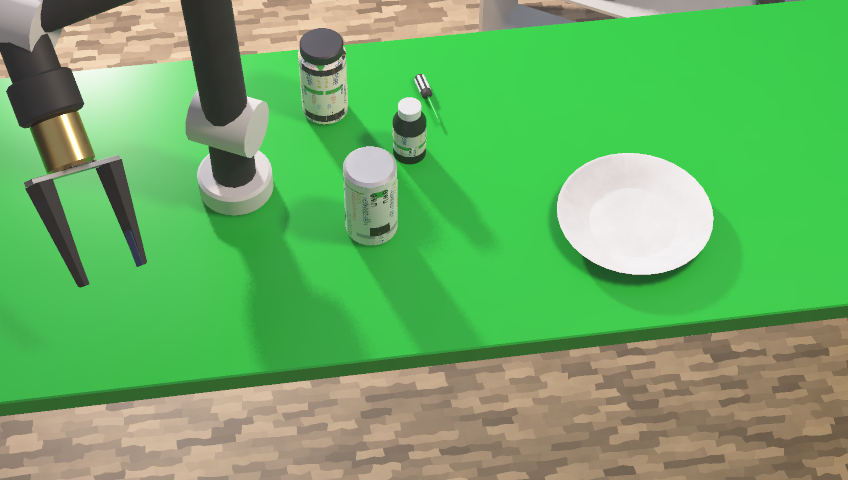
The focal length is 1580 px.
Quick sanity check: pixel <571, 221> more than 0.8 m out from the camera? yep
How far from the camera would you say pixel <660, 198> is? 2.04 m
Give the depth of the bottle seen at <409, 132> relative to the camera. 2.03 m
